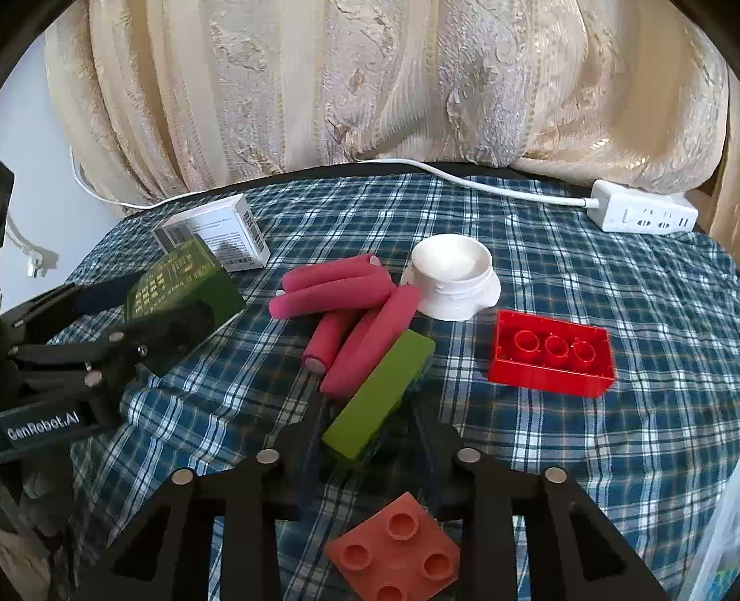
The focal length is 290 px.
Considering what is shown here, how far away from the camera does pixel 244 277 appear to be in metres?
0.23

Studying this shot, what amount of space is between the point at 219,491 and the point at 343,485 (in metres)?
0.06

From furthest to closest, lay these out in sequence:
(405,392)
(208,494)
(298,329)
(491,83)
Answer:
1. (491,83)
2. (298,329)
3. (405,392)
4. (208,494)

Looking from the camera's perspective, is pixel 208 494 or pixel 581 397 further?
pixel 581 397

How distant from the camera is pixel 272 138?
36.9 centimetres

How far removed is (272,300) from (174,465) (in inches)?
4.61

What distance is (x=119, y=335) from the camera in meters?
0.08

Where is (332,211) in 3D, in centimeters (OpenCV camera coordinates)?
(-3.7, -8.7, 27.8)

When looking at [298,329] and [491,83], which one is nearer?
[298,329]

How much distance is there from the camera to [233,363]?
16.4 cm

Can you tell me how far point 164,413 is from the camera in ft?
0.46

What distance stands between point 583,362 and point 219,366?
0.659 feet

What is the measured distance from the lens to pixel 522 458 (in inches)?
3.99

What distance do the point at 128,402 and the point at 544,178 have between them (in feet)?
1.48

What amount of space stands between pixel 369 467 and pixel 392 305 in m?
0.07

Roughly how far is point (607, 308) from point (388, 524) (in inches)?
7.32

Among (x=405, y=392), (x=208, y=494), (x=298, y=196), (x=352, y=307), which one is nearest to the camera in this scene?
(x=208, y=494)

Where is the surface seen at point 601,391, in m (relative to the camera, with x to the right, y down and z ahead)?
(0.112, 0.041, 0.104)

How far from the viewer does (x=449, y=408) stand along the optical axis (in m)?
0.13

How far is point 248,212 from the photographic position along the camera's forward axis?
0.20m

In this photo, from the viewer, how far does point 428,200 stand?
0.900 ft

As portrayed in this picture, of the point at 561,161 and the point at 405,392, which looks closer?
the point at 405,392

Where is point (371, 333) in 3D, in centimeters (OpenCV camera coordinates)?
(0.1, 1.5, 13.1)
